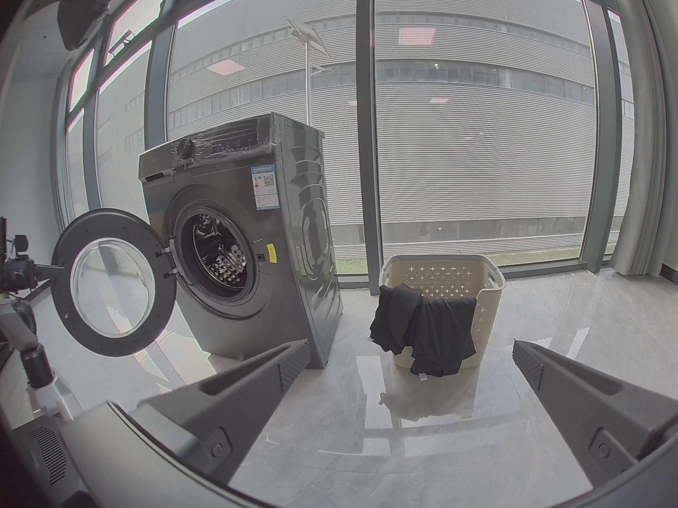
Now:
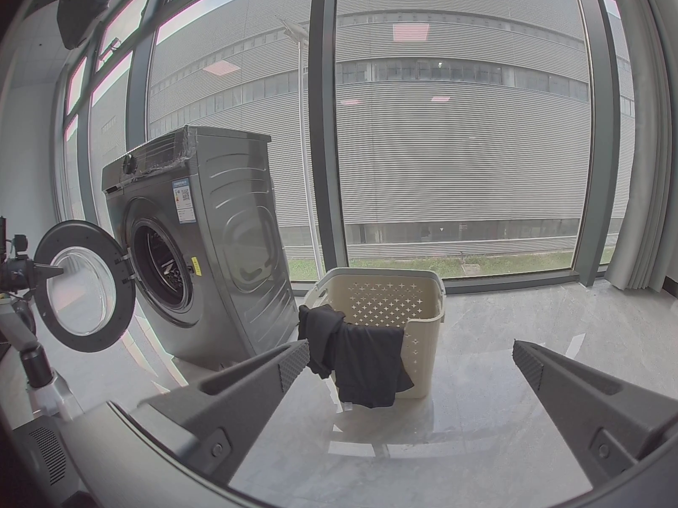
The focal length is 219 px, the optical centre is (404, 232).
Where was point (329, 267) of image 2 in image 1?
[370, 259]
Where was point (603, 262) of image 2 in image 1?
[607, 252]
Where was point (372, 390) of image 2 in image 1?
[445, 358]
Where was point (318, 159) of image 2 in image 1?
[365, 157]
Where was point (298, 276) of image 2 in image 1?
hidden
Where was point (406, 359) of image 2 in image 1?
[473, 328]
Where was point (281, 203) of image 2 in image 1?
hidden
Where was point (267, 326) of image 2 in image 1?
[325, 315]
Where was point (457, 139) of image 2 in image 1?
[485, 142]
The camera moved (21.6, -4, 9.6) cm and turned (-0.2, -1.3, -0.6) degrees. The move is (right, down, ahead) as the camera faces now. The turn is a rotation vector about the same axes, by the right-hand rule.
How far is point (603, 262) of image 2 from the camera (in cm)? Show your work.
Match in image 1: (607, 252)
Lens distortion: too large to triangulate
Depth: about 122.2 cm
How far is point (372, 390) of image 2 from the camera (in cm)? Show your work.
Match in image 1: (445, 358)
Lens distortion: too large to triangulate
Depth: about 49.6 cm
